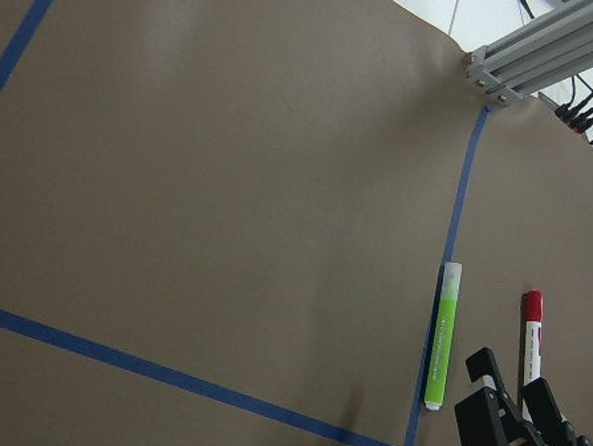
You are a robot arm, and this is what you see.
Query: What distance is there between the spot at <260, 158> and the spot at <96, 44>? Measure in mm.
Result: 149 mm
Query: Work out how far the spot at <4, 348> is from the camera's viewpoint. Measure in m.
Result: 0.394 m
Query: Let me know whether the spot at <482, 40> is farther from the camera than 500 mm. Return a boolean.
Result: true
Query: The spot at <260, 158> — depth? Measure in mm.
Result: 503 mm
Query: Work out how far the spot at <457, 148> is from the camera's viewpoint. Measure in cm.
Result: 61.1 cm
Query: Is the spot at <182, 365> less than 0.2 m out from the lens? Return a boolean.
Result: false
